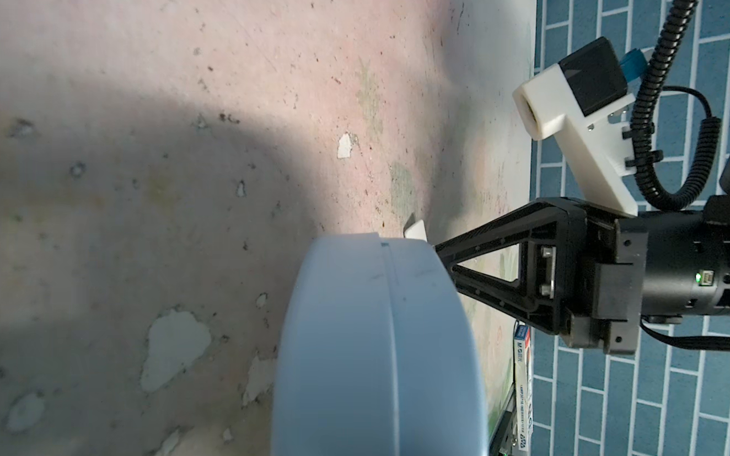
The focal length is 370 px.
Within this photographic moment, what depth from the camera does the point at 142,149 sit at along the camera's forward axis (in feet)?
0.29

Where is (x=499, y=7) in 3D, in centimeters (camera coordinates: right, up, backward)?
(13.0, 19.8, -35.5)

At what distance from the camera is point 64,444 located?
79mm

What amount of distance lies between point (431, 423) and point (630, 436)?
77.9 cm

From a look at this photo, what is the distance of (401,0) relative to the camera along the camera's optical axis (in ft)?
0.63

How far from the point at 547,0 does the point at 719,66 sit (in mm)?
261

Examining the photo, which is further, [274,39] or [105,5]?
[274,39]

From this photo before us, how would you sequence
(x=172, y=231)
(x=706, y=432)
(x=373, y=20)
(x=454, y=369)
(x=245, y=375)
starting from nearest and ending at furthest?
(x=454, y=369) → (x=172, y=231) → (x=245, y=375) → (x=373, y=20) → (x=706, y=432)

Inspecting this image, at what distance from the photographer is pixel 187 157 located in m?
0.10

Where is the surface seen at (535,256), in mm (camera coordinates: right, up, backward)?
(96, -16, -204)

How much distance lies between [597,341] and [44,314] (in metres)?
0.22

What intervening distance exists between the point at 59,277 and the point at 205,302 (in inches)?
1.37

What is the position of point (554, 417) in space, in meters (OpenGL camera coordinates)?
(0.363, -0.338, -0.688)

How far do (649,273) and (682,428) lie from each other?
615 millimetres

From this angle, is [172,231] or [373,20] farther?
[373,20]

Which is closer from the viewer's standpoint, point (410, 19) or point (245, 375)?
point (245, 375)

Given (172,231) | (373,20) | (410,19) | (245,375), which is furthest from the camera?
(410,19)

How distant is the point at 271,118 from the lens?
12.3 cm

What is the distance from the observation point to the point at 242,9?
0.364 ft

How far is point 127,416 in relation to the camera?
0.293ft

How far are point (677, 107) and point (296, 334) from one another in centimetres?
68.8

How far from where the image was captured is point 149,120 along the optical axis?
0.09 m

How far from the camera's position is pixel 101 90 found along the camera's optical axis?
0.08m
